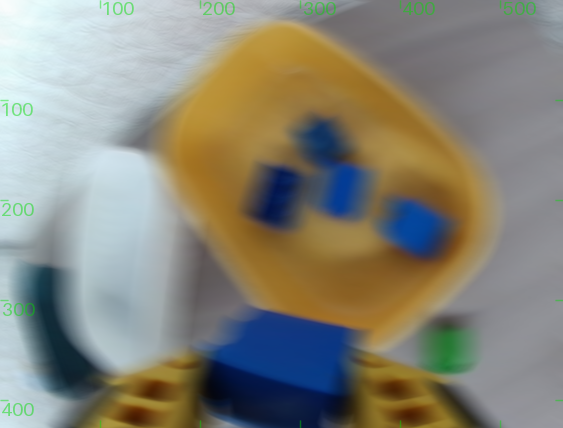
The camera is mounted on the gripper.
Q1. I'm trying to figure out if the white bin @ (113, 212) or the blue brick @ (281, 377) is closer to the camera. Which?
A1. The blue brick, it seems.

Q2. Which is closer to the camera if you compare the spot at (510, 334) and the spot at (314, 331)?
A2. The spot at (314, 331) sits closer.

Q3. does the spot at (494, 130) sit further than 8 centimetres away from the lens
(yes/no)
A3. yes

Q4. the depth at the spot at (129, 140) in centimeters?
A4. Maybe 36.0 centimetres.

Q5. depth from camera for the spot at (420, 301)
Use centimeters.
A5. 16.1 centimetres or so.

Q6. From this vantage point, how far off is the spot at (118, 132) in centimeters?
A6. Around 37.4 centimetres.

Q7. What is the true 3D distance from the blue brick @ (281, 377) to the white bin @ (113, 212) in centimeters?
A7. About 34.9 centimetres apart.

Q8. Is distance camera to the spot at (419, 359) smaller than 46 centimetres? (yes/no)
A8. yes

